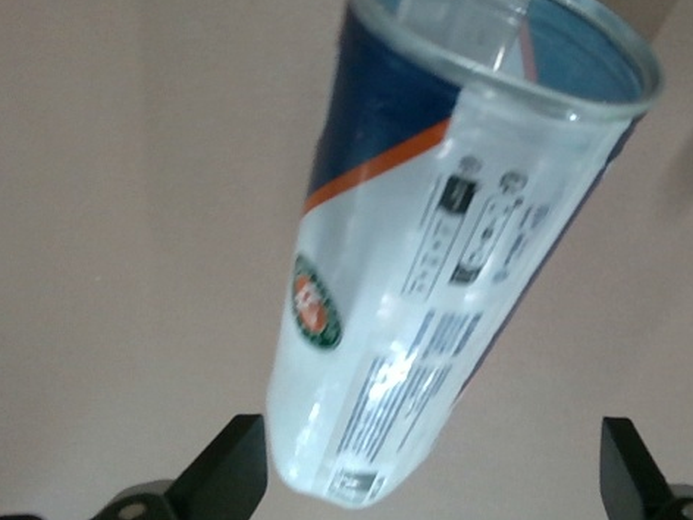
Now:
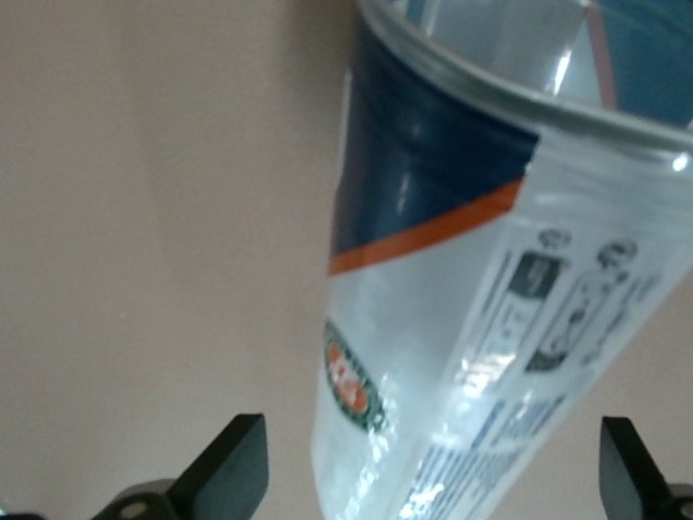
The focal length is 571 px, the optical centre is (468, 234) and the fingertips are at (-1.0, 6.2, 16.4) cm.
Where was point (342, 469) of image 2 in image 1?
[297, 399]
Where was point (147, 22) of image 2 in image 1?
[167, 10]
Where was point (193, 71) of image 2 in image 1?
[201, 54]
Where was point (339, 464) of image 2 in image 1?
[294, 395]
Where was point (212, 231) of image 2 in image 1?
[196, 198]
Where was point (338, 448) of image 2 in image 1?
[295, 378]
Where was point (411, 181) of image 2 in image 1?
[373, 122]
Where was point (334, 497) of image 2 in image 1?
[285, 434]
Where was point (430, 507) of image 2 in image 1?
[369, 430]
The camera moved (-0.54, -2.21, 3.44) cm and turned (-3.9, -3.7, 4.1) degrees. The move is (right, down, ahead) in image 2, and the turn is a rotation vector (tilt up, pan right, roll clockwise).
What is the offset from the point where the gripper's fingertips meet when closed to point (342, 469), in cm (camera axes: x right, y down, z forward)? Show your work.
In image 1: (297, 399)
Lens distortion: small
Without the rotation = (297, 399) rotated by (3.9, 3.7, -4.1) degrees = (349, 365)
Parallax in y = 365 - 469 = -104 px
Pixels from centre = 365 - 234 = 131 px
Depth = (focal length * move down - pixels from centre * move ahead) / parallax = (571 * (-2.21) - 131 * 3.44) / (-104) = (-1261.91 - 450.64) / (-104) = -1712.55 / (-104) = 16.5 cm
Right of the camera = (x - centre x) * depth / focal length = (342 - 468) * 16.5 / 571 = -3.6 cm
Down from the camera = (y - centre y) * depth / focal length = (469 - 234) * 16.5 / 571 = 6.8 cm
Offset = (right, down, depth) - fingertips = (-3.6, 6.8, 16.5) - (-1.0, 6.2, 16.4) = (-2.6, 0.6, 0.1) cm
Would closing now pinch that exact spot? maybe
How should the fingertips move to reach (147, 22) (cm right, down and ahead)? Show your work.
In image 1: (167, 10)
Lens distortion: small
Without the rotation = (167, 10) rotated by (3.9, 3.7, -4.1) degrees = (189, -7)
Parallax in x = 189 - 147 = 42 px
Pixels from centre = 189 - 468 = -279 px
Depth = (focal length * move right - pixels from centre * move ahead) / parallax = (571 * (-0.54) - (-279) * 3.44) / 42 = (-308.34 - (-959.76)) / 42 = 651.42 / 42 = 15.5 cm
Right of the camera = (x - centre x) * depth / focal length = (147 - 468) * 15.5 / 571 = -8.7 cm
Down from the camera = (y - centre y) * depth / focal length = (22 - 234) * 15.5 / 571 = -5.8 cm
Offset = (right, down, depth) - fingertips = (-8.7, -5.8, 15.5) - (-1.0, 6.2, 16.4) = (-7.7, -12.0, -0.9) cm
Would closing now pinch that exact spot? no
